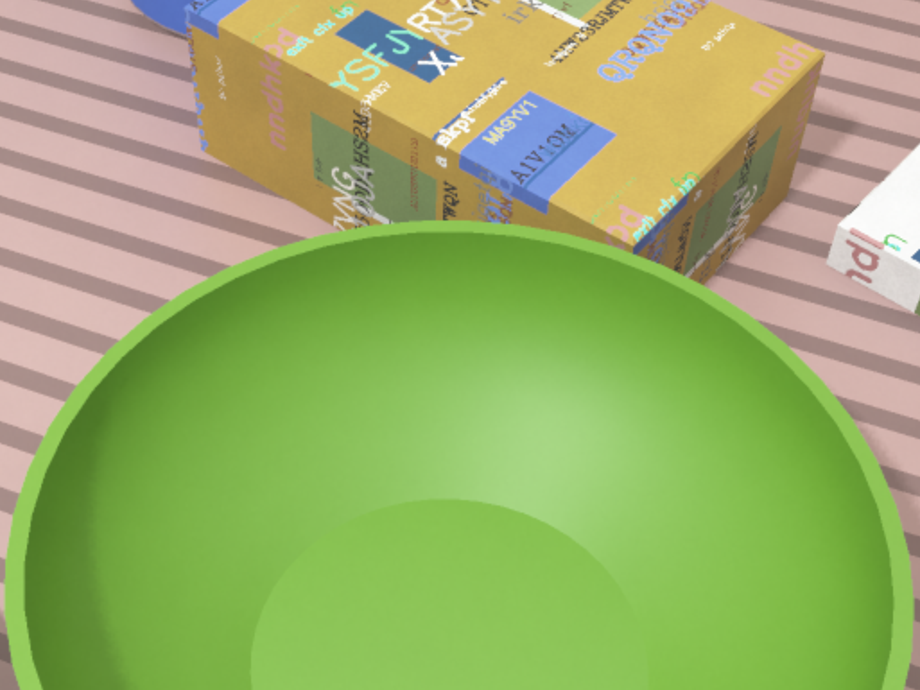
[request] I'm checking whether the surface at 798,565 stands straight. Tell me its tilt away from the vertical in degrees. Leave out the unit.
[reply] 38
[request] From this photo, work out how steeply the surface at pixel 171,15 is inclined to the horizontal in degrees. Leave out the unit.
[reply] 90
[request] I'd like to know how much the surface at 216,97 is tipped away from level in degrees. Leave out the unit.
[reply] 90
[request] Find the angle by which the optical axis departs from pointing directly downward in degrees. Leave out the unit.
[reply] 41
